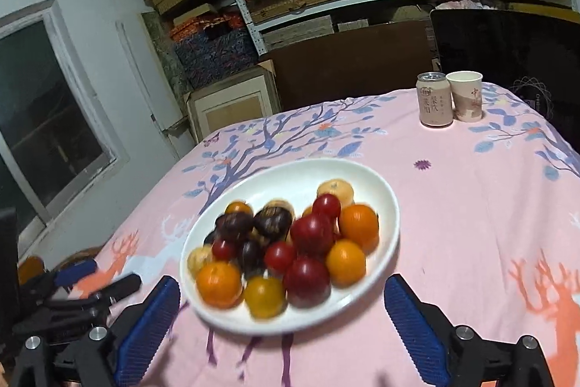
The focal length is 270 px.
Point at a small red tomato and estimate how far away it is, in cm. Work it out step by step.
Pixel: (280, 255)
Opposite edges: (272, 270), (286, 242)
Apparent span = sqrt((286 - 272)**2 + (270 - 242)**2) = 31 px
Real span ~ 2.9 cm
Distance = focal length * real span / apparent span = 270 * 2.9 / 31 = 25.3 cm
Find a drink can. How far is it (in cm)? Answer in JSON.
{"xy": [433, 86], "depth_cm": 36.4}
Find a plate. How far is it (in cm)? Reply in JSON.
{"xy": [294, 181], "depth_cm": 38.1}
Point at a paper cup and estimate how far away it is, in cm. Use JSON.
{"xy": [467, 84], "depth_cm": 33.8}
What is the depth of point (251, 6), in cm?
113.0
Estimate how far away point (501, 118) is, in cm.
34.4
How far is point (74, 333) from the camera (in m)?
0.124
